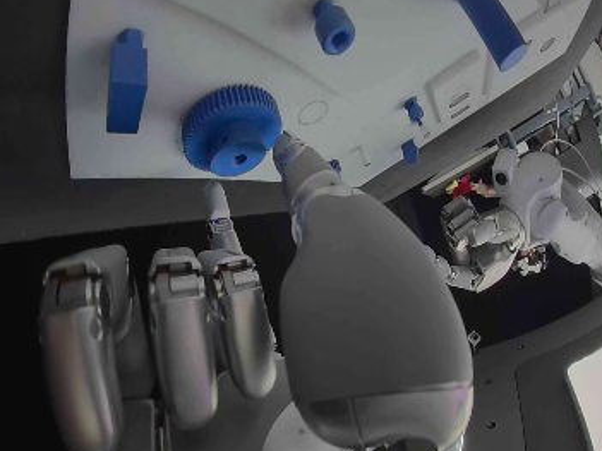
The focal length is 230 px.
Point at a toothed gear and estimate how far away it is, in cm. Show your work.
Pixel: (232, 132)
Edges: (186, 154), (277, 108)
Apparent span = √((277 - 186)² + (154 - 108)²) = 102 px
True span ≈ 5.4 cm
Distance from the camera = focal length × true span / apparent span = 230 × 5.4 / 102 = 12.2 cm
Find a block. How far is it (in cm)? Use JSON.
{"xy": [127, 83], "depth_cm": 5.6}
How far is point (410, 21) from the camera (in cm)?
8.4
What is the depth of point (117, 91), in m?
0.056
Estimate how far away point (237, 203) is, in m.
0.267
